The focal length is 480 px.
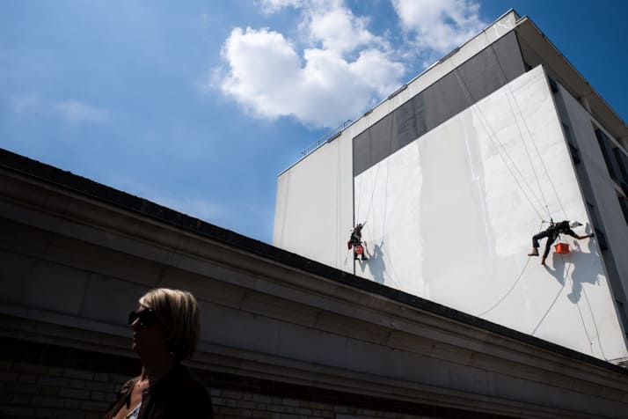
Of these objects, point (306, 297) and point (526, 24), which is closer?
point (306, 297)

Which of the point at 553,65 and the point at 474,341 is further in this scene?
the point at 553,65

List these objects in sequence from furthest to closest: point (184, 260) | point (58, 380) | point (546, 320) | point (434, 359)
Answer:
point (546, 320) > point (434, 359) > point (184, 260) > point (58, 380)

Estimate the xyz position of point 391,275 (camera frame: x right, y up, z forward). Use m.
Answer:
(3.73, -3.14, 23.03)

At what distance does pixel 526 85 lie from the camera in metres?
20.7

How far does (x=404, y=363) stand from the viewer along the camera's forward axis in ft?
26.2

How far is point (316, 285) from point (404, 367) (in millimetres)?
2397

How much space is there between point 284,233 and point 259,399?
2650 cm

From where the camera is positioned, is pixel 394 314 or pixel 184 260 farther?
pixel 394 314

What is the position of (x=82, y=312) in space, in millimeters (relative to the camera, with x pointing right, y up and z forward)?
(-2409, -1074, 4992)

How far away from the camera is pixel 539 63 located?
23.2 metres

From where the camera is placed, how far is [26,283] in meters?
4.74

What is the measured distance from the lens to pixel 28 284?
4.75 metres

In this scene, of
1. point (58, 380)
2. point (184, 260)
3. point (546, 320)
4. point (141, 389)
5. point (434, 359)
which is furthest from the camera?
point (546, 320)

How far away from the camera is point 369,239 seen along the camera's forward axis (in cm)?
2528

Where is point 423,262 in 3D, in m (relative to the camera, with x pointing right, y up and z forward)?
(4.94, -2.40, 21.66)

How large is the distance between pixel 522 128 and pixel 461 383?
572 inches

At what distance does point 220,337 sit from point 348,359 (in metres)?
2.24

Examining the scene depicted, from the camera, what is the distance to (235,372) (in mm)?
5953

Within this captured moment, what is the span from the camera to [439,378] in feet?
27.6

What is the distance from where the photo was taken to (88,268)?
16.9ft

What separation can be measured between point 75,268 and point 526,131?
19099 millimetres

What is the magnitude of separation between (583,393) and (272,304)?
9109 mm
